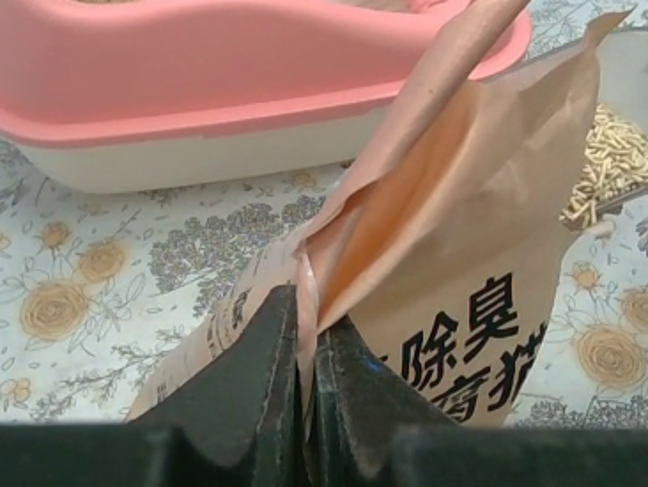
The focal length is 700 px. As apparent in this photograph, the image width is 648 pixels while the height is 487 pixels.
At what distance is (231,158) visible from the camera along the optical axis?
431mm

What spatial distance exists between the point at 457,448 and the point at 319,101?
37.4 cm

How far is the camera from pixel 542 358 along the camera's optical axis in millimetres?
401

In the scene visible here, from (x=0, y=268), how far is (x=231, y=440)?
0.402 m

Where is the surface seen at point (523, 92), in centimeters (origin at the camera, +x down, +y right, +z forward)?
(-3.0, 4.0, 13.7)

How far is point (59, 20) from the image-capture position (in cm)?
34.0

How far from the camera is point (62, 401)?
37.7cm

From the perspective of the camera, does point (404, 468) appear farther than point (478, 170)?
No

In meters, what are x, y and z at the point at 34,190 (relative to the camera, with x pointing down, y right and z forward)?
(-0.036, -0.195, 0.462)

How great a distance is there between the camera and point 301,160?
17.84 inches

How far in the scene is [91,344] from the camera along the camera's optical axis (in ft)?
1.303

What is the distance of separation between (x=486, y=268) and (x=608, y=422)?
263 millimetres

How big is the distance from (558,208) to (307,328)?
0.081 meters

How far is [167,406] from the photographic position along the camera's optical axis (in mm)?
86

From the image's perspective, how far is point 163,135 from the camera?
1.266 ft

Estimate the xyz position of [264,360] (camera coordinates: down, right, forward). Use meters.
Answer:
(0.017, -0.009, 0.102)

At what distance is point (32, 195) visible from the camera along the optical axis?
1.506 feet

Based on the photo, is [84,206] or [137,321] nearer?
[137,321]

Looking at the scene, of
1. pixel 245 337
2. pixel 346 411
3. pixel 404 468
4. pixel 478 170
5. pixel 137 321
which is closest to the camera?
pixel 404 468

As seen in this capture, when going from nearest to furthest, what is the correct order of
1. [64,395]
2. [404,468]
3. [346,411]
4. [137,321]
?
[404,468] → [346,411] → [64,395] → [137,321]

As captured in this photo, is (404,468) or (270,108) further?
(270,108)

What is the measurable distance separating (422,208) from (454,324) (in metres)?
0.052

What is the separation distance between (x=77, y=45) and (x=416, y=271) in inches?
10.88
